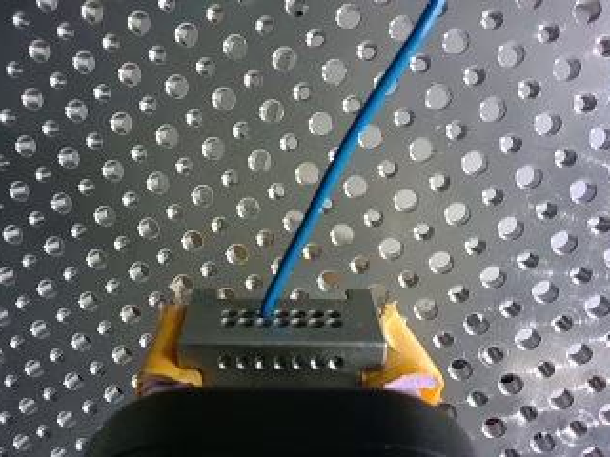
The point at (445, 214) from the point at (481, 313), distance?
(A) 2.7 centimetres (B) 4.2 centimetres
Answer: B
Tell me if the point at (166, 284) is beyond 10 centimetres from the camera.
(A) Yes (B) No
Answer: A
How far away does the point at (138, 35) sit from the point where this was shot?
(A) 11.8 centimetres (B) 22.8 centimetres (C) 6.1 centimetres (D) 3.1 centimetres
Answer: B
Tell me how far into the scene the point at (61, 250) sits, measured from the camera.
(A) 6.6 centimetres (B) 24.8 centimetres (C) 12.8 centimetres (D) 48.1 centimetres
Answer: B
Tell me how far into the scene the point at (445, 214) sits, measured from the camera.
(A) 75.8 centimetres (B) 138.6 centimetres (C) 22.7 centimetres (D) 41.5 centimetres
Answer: C
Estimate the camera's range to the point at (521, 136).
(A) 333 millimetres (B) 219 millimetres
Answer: B
